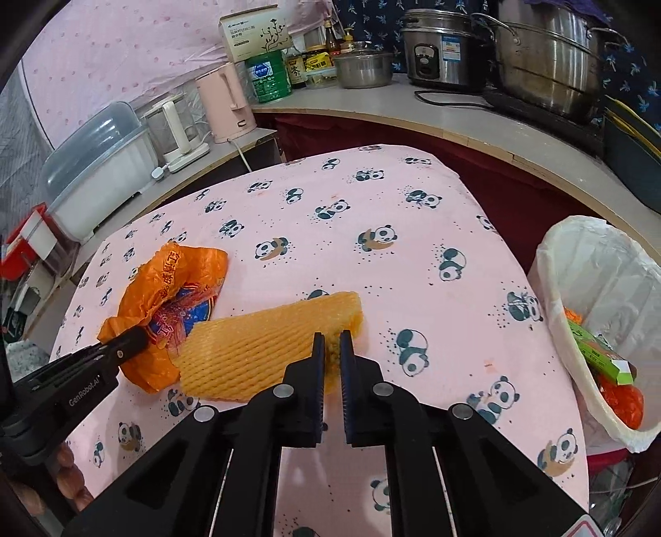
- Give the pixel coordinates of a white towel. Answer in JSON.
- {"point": null}
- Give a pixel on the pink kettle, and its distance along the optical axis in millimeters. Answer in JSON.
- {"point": [225, 103], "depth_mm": 570}
